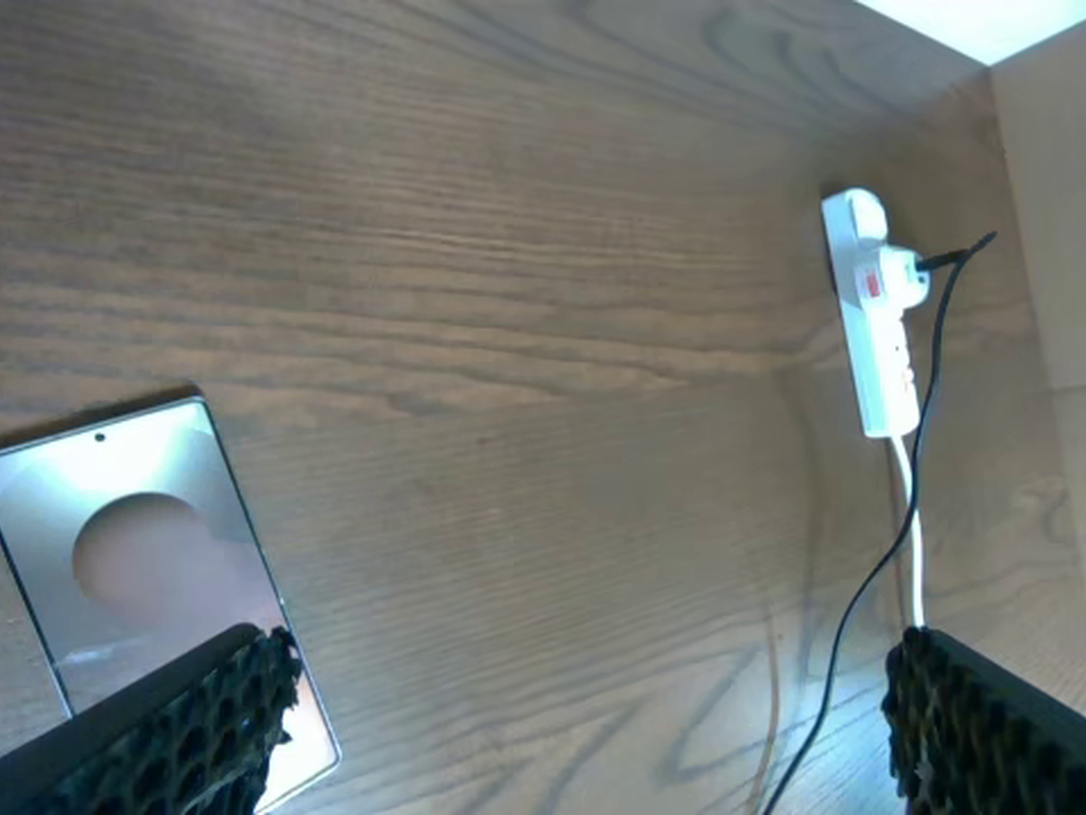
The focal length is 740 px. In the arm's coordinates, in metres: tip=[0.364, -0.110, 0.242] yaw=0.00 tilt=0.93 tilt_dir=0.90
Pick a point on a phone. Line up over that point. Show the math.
Phone: pixel (111, 496)
Spot straight below the gripper: (177, 601)
Error right in the picture ~ -0.027 m
Error up in the picture ~ 0.038 m
Picture right, in the arm's axes = (cos(yaw), sin(yaw)) = (cos(0.00), sin(0.00)) = (1.000, 0.000)
Picture up, in the arm's axes = (-sin(yaw), cos(yaw)) = (0.000, 1.000)
Move = error right * picture right + error up * picture up = -0.027 * (1.000, 0.000) + 0.038 * (0.000, 1.000) = (-0.027, 0.038) m
New position = tip + move = (0.364, -0.110) + (-0.027, 0.038) = (0.337, -0.072) m
Distance to move = sqrt((-0.027)**2 + 0.038**2) = 0.047 m
Already lined up (within 0.02 m)? 0.047 >= 0.02, so no
